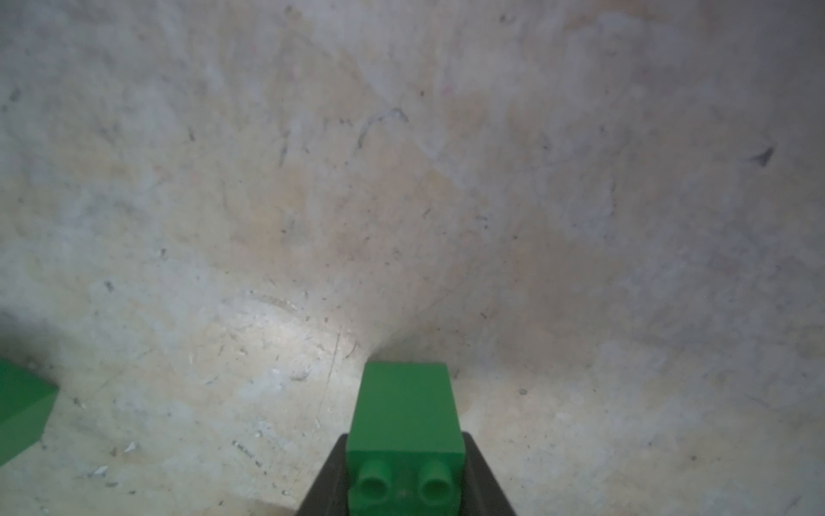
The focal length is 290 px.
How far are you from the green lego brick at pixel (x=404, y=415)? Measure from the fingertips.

0.015 m

